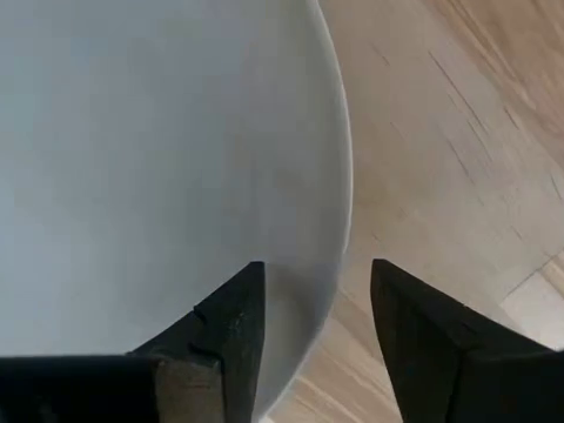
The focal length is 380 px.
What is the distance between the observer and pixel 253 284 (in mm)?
87

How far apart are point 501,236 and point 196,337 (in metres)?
0.110

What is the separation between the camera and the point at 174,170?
12.2 cm

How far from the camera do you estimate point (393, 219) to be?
0.126m

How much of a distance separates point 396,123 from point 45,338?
0.136 meters

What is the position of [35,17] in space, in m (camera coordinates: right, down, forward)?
(-0.072, -0.057, 0.112)

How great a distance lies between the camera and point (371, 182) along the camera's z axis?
12.4 centimetres

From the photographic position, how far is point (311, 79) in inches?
4.59

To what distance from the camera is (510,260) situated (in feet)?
0.423

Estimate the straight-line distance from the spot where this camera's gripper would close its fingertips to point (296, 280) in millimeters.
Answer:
21

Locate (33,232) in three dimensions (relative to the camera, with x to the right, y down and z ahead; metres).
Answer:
(-0.079, 0.007, 0.121)

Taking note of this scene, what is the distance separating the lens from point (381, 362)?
0.451 feet

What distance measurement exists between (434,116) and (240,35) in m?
0.065

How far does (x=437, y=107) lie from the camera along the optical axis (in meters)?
0.119

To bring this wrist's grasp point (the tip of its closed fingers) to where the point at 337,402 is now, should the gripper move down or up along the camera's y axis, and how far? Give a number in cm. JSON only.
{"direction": "down", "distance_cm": 5.2}

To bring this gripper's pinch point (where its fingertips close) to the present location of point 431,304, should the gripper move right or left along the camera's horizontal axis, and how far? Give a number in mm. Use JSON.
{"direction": "right", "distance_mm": 19}

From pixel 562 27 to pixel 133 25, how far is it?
0.420 ft

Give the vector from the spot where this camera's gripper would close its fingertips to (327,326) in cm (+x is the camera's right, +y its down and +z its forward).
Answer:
(0.4, 2.2, 2.6)

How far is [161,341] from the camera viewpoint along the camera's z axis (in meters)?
0.062

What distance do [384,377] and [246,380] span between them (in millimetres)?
83

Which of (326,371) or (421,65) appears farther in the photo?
(326,371)

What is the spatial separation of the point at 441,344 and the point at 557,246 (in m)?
0.090

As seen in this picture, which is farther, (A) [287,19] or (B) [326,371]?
(B) [326,371]

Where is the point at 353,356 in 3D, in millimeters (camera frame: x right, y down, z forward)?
(26, 52, 137)
